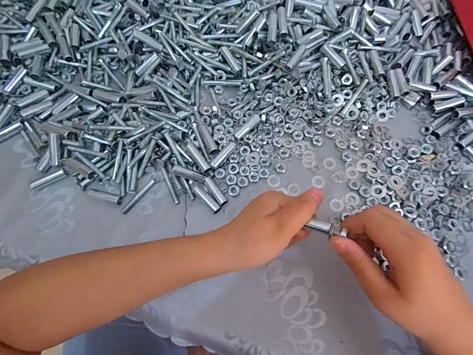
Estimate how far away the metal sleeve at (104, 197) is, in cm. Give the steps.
Edge pixels: (86, 191), (121, 200)
Physical span ≈ 4.3 cm
Apparent span = √((121 - 86)² + (200 - 191)²) = 36 px
Focal length ≈ 260 px
Depth = focal length × physical span / apparent span = 260 × 4.3 / 36 = 31.1 cm
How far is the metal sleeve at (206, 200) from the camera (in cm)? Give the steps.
Edge pixels: (193, 186), (218, 210)
Physical span ≈ 4.1 cm
Apparent span = √((218 - 193)² + (210 - 186)²) = 35 px
Depth = focal length × physical span / apparent span = 260 × 4.1 / 35 = 30.5 cm
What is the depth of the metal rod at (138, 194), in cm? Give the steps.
Edge pixels: (155, 179), (122, 213)
Physical span ≈ 5.7 cm
Apparent span = √((155 - 122)² + (213 - 179)²) = 47 px
Depth = focal length × physical span / apparent span = 260 × 5.7 / 47 = 31.5 cm
